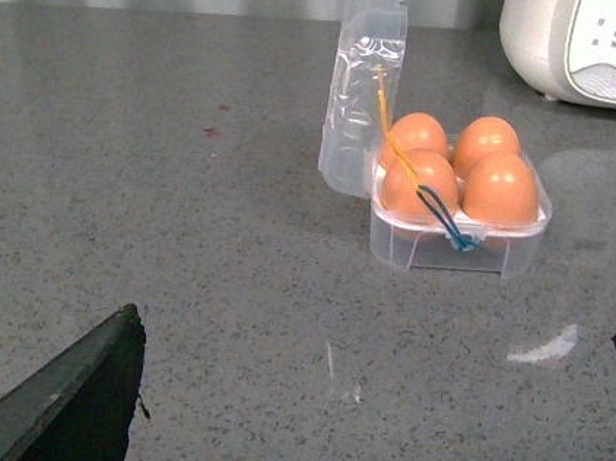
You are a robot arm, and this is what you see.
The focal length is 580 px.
<question>Which vertical edge of the frame is the closest one to the egg located at (486, 136), right or left?
A: right B: left</question>
<answer>A: right</answer>
<question>Measured horizontally, which side edge of the photo is a shorter distance from the egg located at (486, 136): right or left?
A: right B: left</question>
<answer>A: right</answer>
